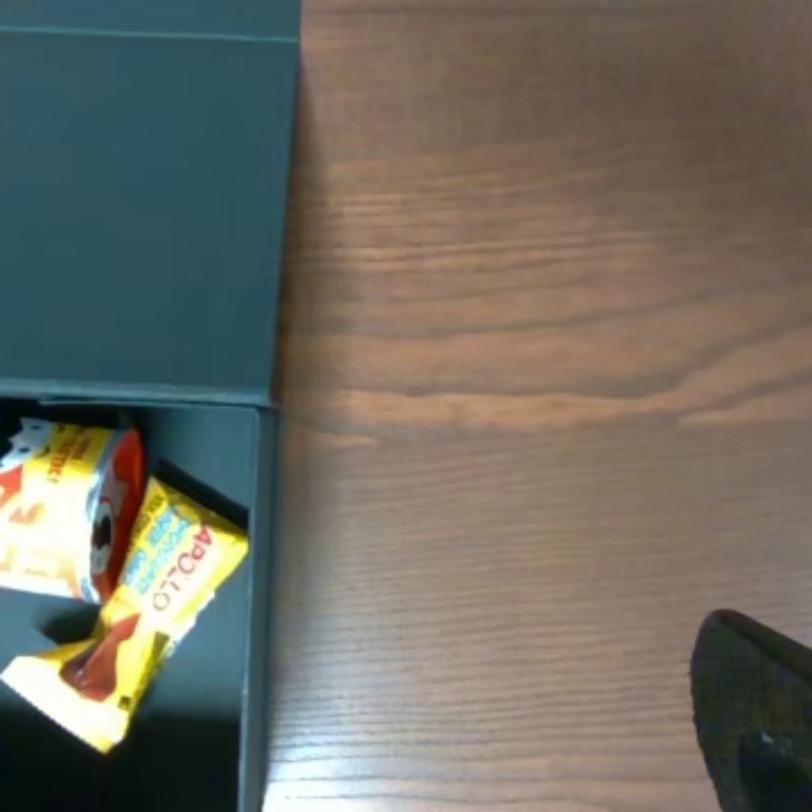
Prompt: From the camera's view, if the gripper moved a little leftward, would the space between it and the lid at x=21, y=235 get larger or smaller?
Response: Smaller.

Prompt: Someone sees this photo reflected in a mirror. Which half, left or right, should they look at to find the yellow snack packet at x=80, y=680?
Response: Right.

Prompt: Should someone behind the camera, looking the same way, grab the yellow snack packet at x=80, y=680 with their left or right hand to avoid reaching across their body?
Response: Left.

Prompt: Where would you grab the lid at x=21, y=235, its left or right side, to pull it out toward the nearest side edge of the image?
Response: Left.

